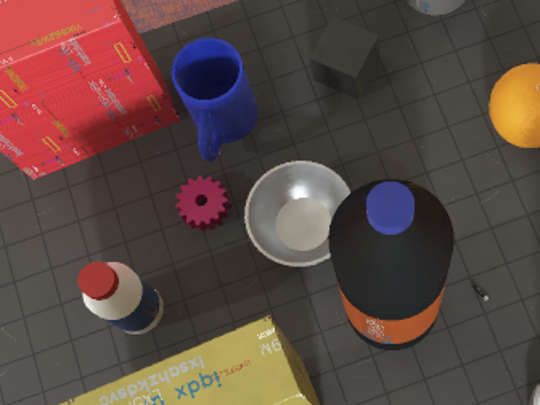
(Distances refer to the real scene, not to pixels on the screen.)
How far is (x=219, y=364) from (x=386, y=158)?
34.3 centimetres

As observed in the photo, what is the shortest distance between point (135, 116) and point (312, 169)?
0.585ft

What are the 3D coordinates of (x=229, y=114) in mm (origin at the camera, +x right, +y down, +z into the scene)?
(-38, -82, 859)

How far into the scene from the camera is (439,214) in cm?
61.1

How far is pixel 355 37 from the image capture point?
88.0cm

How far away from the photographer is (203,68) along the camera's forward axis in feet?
2.924

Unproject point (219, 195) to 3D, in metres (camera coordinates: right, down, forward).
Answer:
(-0.048, -0.007, 0.879)

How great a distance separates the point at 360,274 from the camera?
1.986ft

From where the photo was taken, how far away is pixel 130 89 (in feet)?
2.759

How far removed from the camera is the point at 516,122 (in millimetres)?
821

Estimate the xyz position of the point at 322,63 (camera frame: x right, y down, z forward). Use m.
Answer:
(0.050, -0.134, 0.876)

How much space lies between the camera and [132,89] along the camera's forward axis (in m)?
0.842

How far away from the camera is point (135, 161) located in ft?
3.034

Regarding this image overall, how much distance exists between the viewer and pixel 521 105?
0.815 metres
